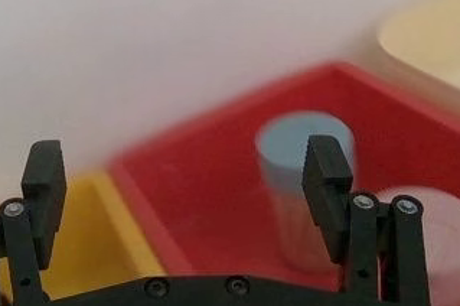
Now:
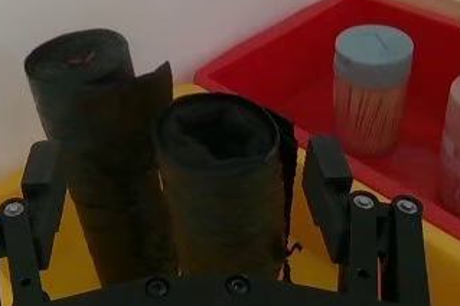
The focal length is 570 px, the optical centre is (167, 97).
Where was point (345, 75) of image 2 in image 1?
[267, 176]
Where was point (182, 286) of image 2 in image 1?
on the gripper
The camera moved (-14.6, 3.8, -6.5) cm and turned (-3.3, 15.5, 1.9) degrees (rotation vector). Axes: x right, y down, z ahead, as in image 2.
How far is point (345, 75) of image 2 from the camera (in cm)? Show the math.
Same point in image 1: (267, 176)
Lens distortion: small
Without the rotation = (267, 176) rotated by (3.3, -15.5, -1.9) degrees = (113, 141)
Disparity in x = 113 - 345 = -232 px
Pixels from centre = 113 - 167 = -54 px
Depth = (focal length * move right - pixels from centre * move ahead) / disparity = (570 * (-14.6) - (-54) * (-6.5)) / (-232) = (-8322 - 351) / (-232) = -8673 / (-232) = 37.4 cm
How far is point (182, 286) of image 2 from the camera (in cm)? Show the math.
Same point in image 1: it moves with the camera, so can't triangulate
Depth by eye ~ 12.4 cm
